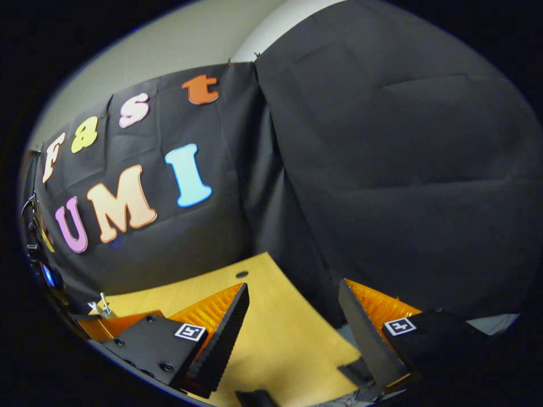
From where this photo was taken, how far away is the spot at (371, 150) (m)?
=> 0.457
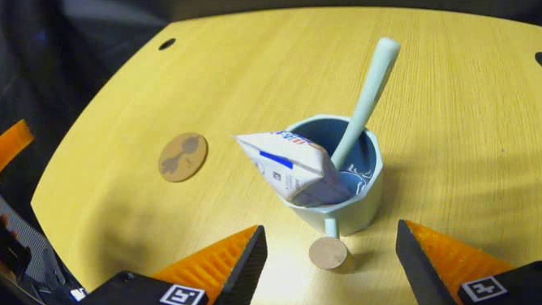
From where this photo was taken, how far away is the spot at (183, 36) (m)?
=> 0.650
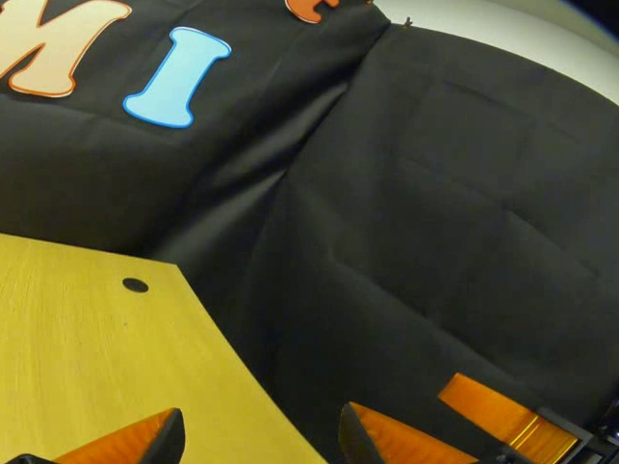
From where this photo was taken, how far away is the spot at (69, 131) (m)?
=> 0.446
